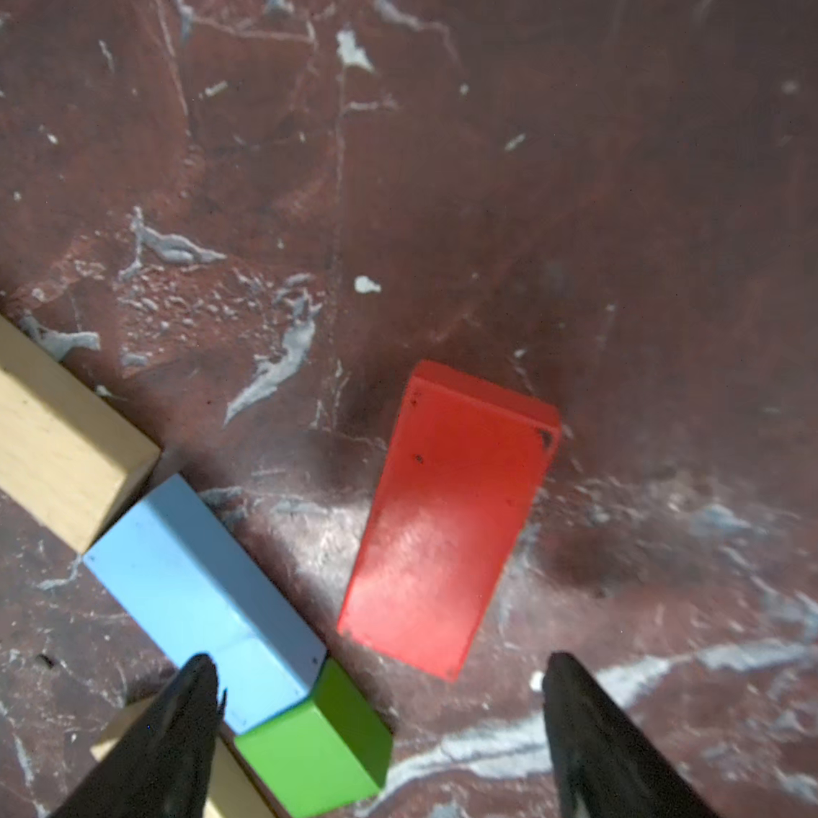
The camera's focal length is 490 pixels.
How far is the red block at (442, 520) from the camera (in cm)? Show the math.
Actual span ~ 3.0 cm
Edge pixels: (374, 495), (514, 548)
Apparent span = sqrt((514 - 374)**2 + (548 - 495)**2) = 150 px
Distance = focal length * actual span / apparent span = 490 * 3.0 / 150 = 9.8 cm
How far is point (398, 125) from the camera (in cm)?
9.3
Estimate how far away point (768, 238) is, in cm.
8.5
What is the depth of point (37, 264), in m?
0.120
